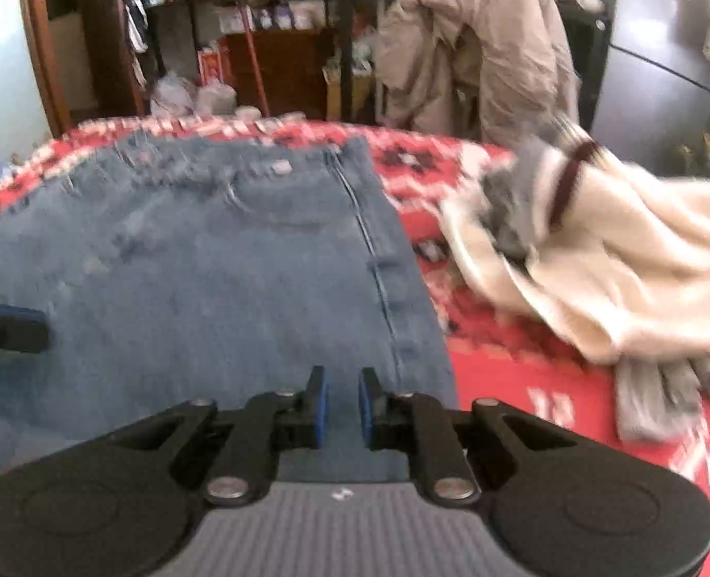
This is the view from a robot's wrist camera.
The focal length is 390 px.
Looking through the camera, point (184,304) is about 20.7 centimeters away.
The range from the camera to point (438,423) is 7.8 centimeters.
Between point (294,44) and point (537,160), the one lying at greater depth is point (294,44).
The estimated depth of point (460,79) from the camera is 87.5 centimeters.
